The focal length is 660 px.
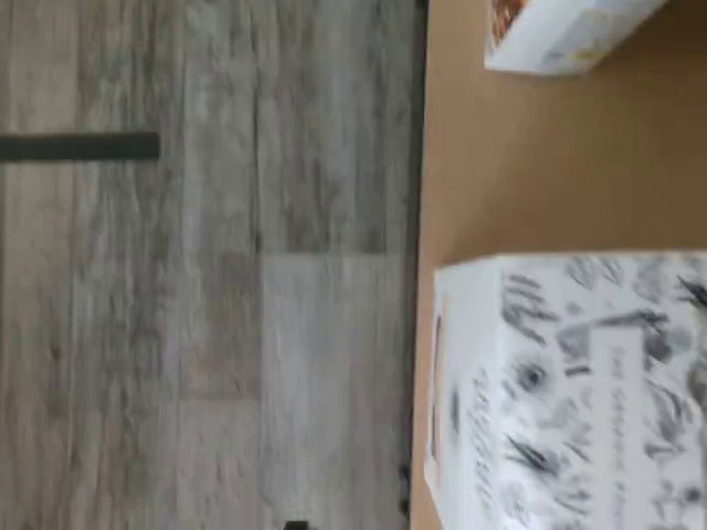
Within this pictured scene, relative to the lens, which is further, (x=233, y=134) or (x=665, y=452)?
(x=233, y=134)

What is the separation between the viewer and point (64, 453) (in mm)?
440

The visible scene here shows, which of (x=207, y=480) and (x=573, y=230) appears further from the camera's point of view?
(x=207, y=480)

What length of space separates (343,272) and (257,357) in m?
0.080

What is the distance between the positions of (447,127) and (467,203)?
0.044 meters

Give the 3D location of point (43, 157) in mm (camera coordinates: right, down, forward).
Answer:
(-211, -79, 444)

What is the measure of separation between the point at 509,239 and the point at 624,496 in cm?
20.4

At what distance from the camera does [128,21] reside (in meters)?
0.445

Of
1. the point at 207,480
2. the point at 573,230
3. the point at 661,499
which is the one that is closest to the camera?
the point at 661,499

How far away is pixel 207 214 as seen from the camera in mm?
443

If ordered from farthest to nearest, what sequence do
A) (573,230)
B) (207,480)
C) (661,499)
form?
(207,480), (573,230), (661,499)

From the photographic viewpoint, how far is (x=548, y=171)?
0.370 meters

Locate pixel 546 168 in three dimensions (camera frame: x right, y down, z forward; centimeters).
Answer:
(10.2, -6.0, 37.0)

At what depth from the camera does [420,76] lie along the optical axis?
445mm

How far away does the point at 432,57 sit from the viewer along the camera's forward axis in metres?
0.374

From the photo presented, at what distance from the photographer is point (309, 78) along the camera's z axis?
0.445m

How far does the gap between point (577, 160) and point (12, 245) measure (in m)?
0.360

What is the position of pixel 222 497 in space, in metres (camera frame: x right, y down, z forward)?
(-0.092, 0.145, 0.441)

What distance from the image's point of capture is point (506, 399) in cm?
18.9

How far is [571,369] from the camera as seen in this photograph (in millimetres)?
186

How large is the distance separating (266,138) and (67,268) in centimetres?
15.7

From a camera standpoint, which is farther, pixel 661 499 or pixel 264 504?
pixel 264 504

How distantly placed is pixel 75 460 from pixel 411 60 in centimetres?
34.5
